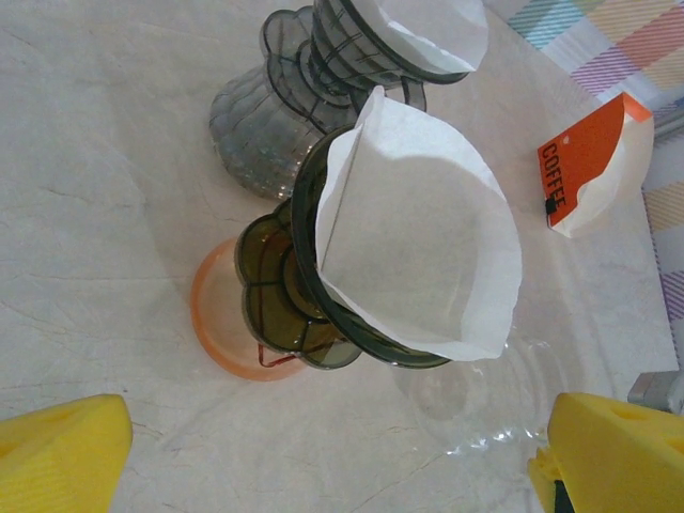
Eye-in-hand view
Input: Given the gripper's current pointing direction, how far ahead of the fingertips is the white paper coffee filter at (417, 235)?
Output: 0.123 metres
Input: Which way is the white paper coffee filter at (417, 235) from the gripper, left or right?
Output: right
